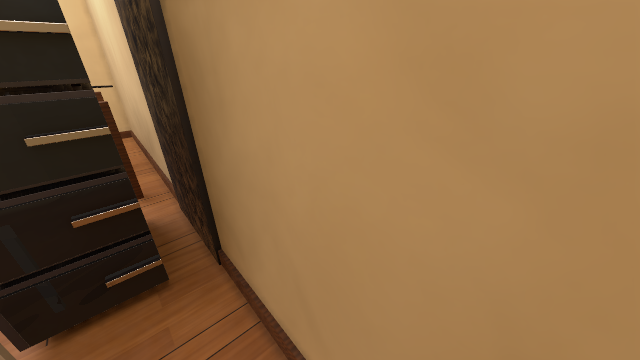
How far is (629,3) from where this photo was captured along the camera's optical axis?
0.460 ft

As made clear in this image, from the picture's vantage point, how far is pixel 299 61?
366 mm

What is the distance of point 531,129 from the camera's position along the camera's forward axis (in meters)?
0.190

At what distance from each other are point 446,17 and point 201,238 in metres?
1.509

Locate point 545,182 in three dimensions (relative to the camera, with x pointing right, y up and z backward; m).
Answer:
(0.177, -0.002, -0.193)

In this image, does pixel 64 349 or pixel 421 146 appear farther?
pixel 64 349

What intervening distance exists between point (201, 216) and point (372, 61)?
1.160 metres

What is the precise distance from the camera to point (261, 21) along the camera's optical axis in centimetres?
40.6

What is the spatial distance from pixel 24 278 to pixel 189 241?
0.652 metres

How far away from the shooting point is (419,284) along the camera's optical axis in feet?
1.058

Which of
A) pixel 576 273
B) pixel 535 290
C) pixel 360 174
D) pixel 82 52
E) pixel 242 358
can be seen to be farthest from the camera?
pixel 82 52

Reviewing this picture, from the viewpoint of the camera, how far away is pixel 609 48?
15.0 centimetres

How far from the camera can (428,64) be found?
0.231 meters

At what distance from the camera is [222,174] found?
0.829m

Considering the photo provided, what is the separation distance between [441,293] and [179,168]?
129.8 centimetres

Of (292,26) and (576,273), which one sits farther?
(292,26)

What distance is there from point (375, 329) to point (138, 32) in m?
1.329

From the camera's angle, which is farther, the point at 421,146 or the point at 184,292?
the point at 184,292

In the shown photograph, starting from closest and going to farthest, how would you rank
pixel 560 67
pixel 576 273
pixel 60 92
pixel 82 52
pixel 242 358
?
pixel 560 67
pixel 576 273
pixel 60 92
pixel 242 358
pixel 82 52

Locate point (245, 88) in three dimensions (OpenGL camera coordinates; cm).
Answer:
(-15.7, 19.3, -52.0)

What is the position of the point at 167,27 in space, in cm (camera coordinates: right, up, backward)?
(-49.1, 49.1, -79.2)

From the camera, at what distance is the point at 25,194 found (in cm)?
71.9

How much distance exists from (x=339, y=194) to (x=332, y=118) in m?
0.118
